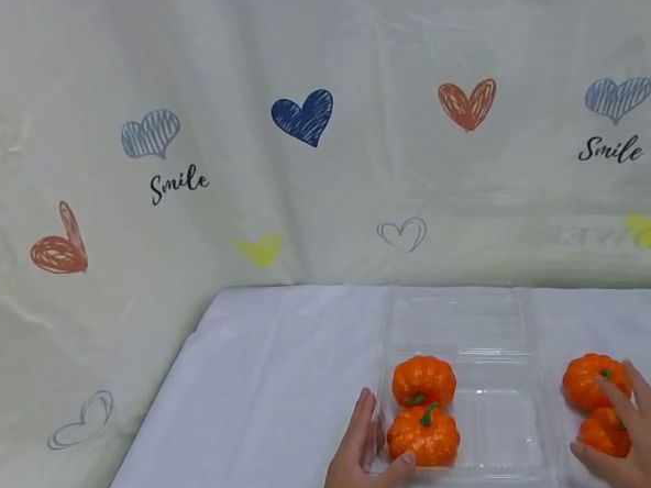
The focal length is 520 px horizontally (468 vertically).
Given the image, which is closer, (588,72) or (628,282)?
(588,72)

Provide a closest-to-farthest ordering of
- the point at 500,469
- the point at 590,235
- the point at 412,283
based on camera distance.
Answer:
the point at 500,469, the point at 590,235, the point at 412,283

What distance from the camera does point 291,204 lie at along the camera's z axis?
78.6 cm

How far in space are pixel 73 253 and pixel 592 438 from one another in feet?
1.903

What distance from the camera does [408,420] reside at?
1.962 ft

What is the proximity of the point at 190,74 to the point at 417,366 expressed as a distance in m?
0.466

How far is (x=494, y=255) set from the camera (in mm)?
833

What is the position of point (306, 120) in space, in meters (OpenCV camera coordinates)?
(-0.023, -0.180, 0.691)

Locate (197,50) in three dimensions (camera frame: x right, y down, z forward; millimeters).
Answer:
(-140, -242, 614)

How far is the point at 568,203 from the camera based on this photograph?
2.421 ft

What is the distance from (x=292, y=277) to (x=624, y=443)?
0.561 metres

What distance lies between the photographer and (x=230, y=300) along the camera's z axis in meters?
0.899

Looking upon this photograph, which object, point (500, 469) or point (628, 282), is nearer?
point (500, 469)

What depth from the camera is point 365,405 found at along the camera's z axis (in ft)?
2.013

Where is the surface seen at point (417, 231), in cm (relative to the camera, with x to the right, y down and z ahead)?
(14.7, -2.2, 81.3)

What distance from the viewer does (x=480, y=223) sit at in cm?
78.9

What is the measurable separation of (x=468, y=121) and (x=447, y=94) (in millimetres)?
51

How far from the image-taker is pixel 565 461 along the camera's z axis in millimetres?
564

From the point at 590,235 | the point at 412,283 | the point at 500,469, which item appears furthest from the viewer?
the point at 412,283

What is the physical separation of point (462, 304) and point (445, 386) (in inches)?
8.11

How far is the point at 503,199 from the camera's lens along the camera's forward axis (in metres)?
0.753

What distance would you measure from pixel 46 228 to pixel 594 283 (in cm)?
77.5
